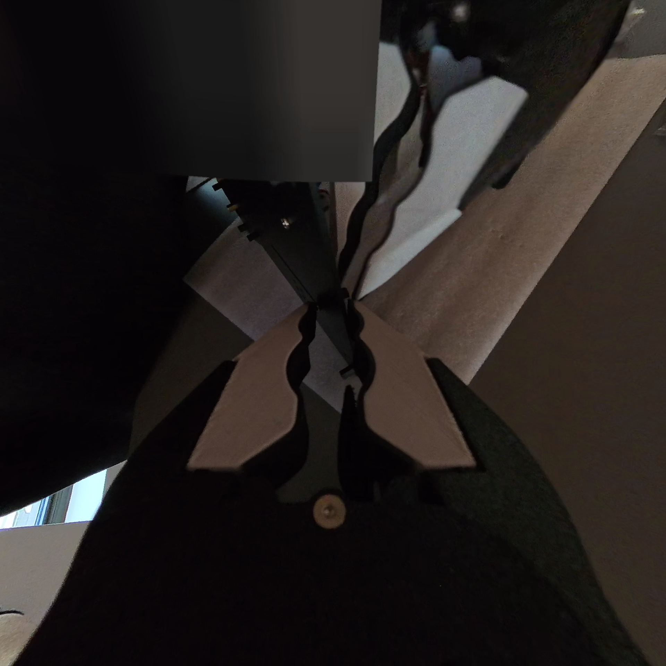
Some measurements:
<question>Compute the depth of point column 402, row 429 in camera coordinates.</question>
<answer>0.071 m</answer>
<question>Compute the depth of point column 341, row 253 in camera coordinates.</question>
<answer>0.142 m</answer>
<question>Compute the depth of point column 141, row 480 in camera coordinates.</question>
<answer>0.060 m</answer>
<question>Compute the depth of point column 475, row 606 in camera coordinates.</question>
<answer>0.041 m</answer>
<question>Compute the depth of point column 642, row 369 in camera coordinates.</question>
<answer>0.121 m</answer>
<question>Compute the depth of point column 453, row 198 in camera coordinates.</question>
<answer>0.115 m</answer>
